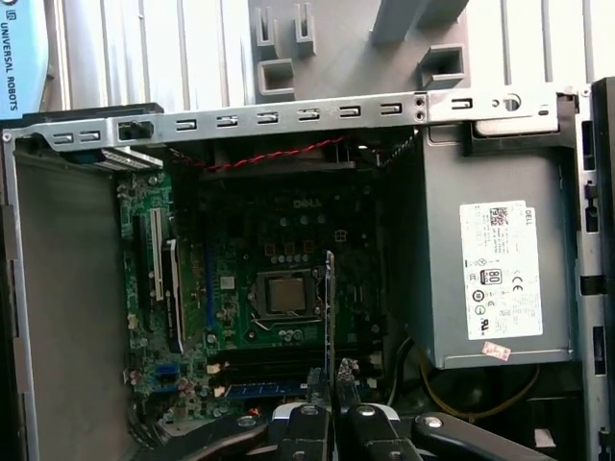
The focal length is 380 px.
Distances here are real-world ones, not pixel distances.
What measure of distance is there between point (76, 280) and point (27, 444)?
120 mm

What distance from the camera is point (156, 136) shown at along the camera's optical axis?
0.674 ft

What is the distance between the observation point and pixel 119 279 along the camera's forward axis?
362 millimetres

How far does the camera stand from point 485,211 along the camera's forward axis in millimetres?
215

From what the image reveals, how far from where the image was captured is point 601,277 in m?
0.205

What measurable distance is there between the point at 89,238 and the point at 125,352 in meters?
0.116

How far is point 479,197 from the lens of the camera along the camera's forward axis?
21.5 cm

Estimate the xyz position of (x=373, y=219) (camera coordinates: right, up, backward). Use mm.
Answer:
(63, 15, -358)

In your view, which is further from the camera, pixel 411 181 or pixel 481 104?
pixel 411 181

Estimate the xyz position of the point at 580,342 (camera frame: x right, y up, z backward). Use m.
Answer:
(0.152, -0.059, -0.209)

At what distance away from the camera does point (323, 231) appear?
1.173 feet

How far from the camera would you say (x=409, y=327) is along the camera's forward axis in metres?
0.279

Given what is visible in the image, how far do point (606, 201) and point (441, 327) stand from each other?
0.111 metres

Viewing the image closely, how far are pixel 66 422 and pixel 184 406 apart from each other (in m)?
0.108

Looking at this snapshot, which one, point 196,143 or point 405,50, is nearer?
point 196,143

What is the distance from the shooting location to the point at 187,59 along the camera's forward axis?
0.374m

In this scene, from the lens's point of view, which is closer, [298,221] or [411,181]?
[411,181]
